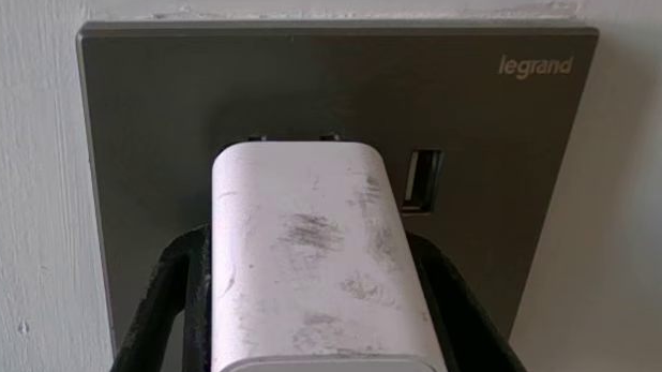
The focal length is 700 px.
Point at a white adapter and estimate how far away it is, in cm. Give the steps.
Pixel: (330, 367)
Edges: (211, 350), (440, 350)
Size in the image = 440 - 211 = 229 px
True size ~ 3.0 cm
Distance = focal length * true size / size in the image = 700 * 3.0 / 229 = 9.2 cm
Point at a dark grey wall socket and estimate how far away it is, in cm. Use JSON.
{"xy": [453, 93], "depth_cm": 12.3}
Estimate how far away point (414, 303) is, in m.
0.096
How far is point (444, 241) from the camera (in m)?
0.140
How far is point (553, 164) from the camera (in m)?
0.132
